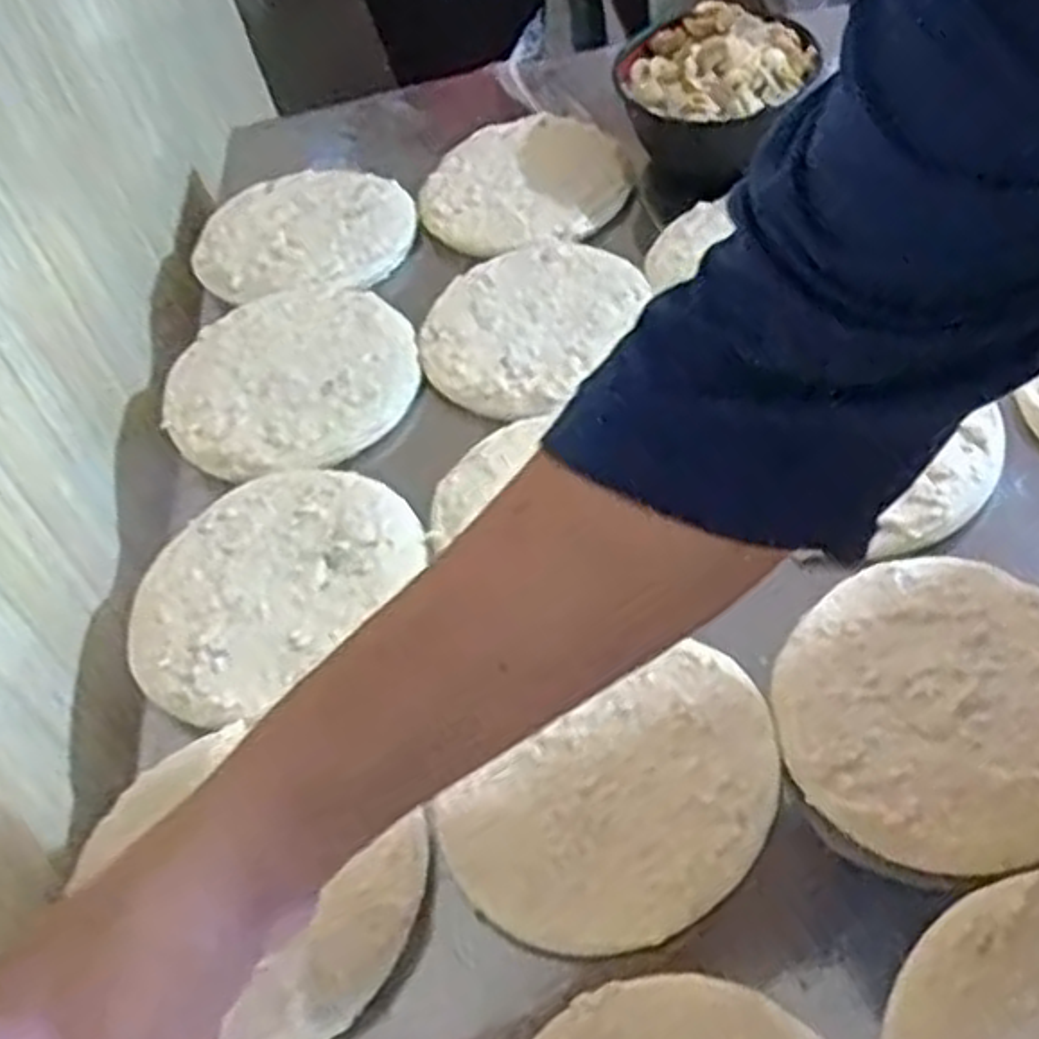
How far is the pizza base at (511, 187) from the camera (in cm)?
82.6
